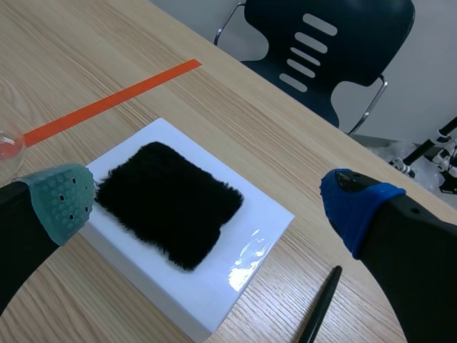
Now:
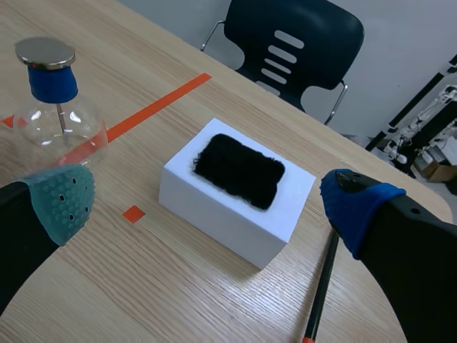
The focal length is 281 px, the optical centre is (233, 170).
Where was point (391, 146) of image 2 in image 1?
[442, 155]
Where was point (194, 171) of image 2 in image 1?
[95, 198]
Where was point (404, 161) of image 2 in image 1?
[456, 175]
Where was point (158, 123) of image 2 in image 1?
[112, 119]
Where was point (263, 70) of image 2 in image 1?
[288, 61]
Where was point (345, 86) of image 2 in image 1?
[384, 83]
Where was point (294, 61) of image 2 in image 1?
[324, 50]
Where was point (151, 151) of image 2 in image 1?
[90, 155]
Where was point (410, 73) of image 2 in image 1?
out of view
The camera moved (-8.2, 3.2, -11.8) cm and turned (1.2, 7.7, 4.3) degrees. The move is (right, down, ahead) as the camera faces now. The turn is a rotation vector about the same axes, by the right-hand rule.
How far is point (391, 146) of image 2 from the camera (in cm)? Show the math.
Match in image 1: (442, 155)
Lens distortion: too large to triangulate
Depth by eye ~ 167.0 cm
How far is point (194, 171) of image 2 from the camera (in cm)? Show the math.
Match in image 1: (95, 198)
Lens distortion: small
Without the rotation = (95, 198) rotated by (-1.2, -7.7, -4.3) degrees = (47, 219)
Shift in x = 47 - 194 = -147 px
Pixels from centre = 47 - 233 = -186 px
Depth = (focal length * move right - pixels from centre * move ahead) / shift = (281 * (-8.2) - (-186) * (-11.8)) / (-147) = (-2304.2 - 2194.8) / (-147) = -4499 / (-147) = 30.6 cm
